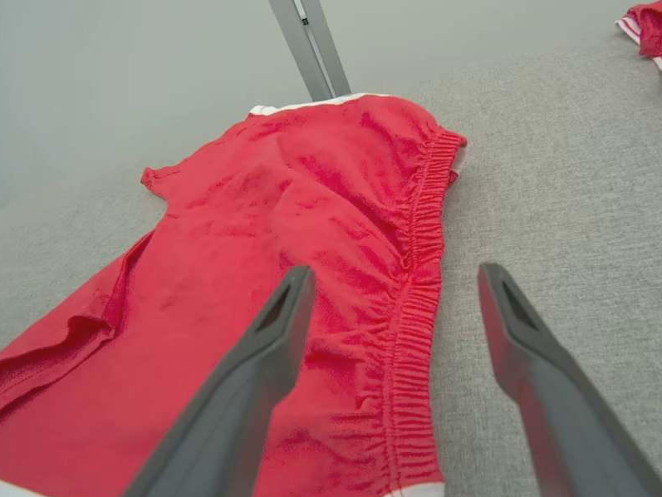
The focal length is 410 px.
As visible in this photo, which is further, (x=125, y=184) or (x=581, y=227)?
(x=125, y=184)

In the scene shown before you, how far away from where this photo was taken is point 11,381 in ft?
0.836

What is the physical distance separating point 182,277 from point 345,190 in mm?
111

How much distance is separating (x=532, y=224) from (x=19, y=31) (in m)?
0.966

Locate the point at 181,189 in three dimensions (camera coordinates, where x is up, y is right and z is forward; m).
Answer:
(0.047, -0.120, 0.350)

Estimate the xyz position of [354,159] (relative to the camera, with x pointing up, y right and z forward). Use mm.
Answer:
(59, 16, 273)

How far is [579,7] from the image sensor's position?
61.0cm

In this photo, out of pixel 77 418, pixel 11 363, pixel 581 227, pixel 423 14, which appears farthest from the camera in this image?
pixel 423 14

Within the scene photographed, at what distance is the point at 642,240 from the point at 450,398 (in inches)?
4.43

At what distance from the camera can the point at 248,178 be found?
0.288 m

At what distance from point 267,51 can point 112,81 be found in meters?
0.316

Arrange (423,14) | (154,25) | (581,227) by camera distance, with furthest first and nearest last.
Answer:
(154,25)
(423,14)
(581,227)

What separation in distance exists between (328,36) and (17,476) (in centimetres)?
70.4

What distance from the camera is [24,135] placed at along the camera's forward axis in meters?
0.941

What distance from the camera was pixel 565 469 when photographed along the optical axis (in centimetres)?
5.9

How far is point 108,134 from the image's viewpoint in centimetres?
91.1

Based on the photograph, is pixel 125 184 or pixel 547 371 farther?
pixel 125 184

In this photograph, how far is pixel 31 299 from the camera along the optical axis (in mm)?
338

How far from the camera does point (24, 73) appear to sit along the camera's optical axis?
84.2cm

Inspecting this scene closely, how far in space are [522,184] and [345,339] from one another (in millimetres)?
140

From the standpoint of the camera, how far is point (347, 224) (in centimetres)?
20.7

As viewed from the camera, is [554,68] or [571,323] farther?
[554,68]

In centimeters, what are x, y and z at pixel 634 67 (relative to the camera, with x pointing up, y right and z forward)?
(13.2, 21.9, 27.0)
